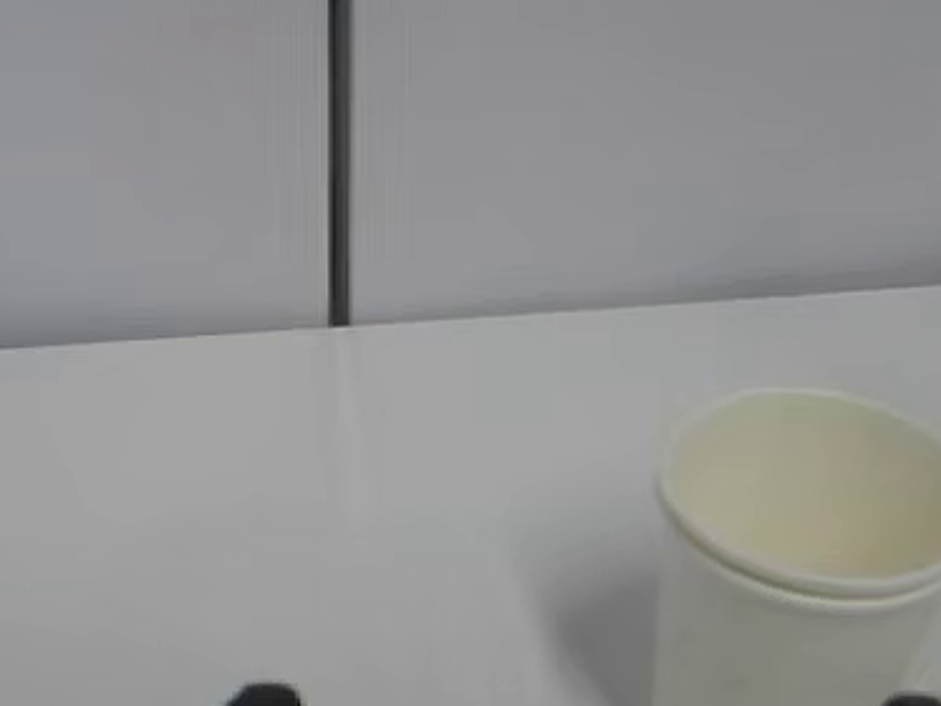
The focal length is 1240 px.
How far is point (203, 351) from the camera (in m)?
0.46
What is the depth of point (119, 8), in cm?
41.0
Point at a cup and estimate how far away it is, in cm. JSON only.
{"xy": [823, 518], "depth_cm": 30.0}
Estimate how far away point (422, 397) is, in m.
0.45
